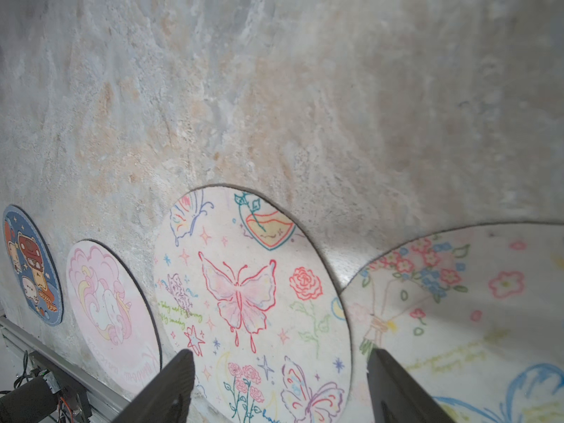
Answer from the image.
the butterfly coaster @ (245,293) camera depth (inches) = 6
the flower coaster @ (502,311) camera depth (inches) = 4
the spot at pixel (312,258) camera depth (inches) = 5
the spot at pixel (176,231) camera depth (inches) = 7
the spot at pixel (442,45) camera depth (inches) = 4
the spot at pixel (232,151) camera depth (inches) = 6
